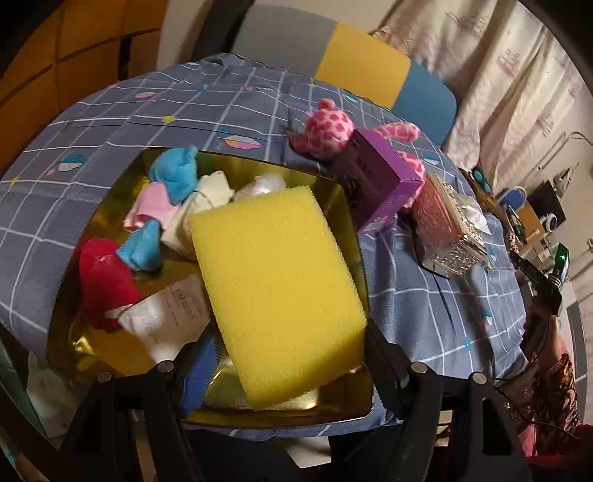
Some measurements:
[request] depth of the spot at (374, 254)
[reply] 317 mm
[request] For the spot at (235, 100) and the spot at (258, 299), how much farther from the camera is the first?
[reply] 338 mm
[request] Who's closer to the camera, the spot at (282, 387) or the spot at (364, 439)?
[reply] the spot at (282, 387)
